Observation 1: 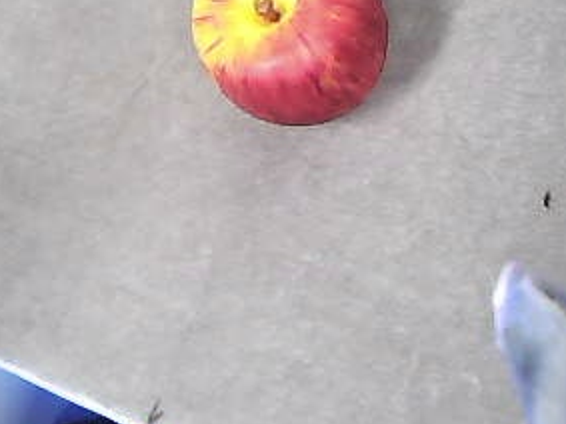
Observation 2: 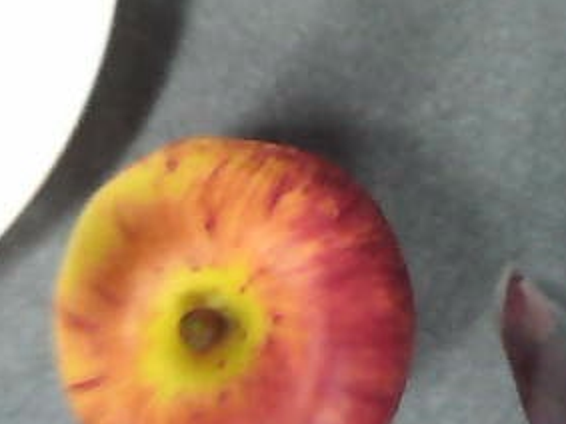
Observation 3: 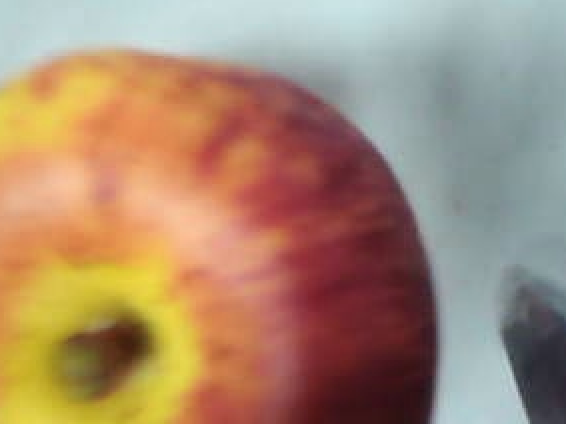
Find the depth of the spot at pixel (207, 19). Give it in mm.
162 mm
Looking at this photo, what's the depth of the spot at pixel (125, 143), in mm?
92 mm
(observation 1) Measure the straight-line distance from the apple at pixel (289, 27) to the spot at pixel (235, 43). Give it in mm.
20 mm
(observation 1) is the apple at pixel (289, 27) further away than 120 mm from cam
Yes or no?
Yes
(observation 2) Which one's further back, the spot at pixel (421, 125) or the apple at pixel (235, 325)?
The spot at pixel (421, 125)
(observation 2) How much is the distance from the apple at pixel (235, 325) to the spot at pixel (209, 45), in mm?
91 mm
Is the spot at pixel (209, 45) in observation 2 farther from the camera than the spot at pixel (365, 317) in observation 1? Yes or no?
No
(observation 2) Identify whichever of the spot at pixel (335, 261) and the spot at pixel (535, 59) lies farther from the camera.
The spot at pixel (535, 59)
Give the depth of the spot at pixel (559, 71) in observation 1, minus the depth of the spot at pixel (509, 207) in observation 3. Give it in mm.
184 mm
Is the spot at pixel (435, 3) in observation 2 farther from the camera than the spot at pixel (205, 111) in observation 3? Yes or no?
Yes
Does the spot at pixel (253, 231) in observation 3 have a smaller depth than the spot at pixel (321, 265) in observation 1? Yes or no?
Yes
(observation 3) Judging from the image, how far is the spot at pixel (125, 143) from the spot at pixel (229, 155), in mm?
11 mm
